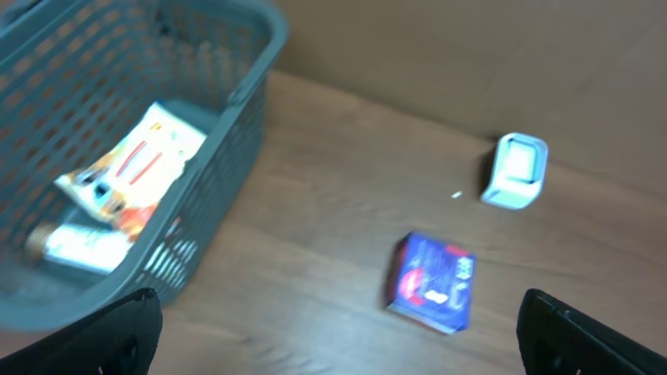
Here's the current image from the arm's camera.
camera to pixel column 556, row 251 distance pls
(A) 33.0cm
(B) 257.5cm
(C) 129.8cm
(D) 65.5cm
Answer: D
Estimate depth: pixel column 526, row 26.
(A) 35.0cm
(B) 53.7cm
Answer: B
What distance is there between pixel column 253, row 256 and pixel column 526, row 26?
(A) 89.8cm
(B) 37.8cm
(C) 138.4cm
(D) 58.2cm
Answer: D
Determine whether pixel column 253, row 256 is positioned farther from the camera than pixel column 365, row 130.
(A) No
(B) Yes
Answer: A
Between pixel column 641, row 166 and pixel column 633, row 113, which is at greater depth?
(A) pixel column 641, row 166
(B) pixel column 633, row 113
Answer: A
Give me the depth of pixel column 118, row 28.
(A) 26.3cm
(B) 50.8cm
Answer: B
